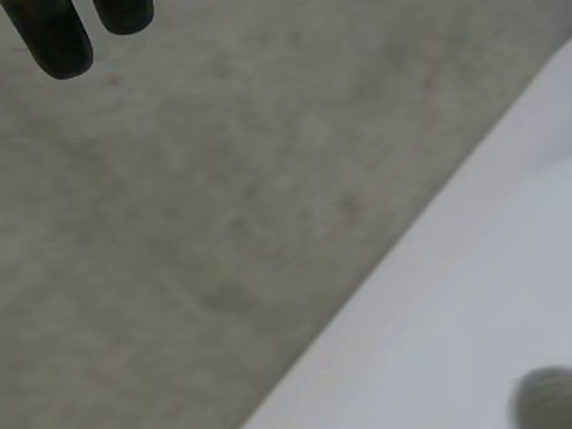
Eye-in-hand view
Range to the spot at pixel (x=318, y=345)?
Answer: 0.710 metres.
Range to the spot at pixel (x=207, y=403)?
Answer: 0.685 metres.
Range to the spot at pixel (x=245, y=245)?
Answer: 0.721 metres.
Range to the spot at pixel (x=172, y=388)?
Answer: 0.676 metres.
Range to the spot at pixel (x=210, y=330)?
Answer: 0.696 metres.
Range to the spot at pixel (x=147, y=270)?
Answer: 0.682 metres.
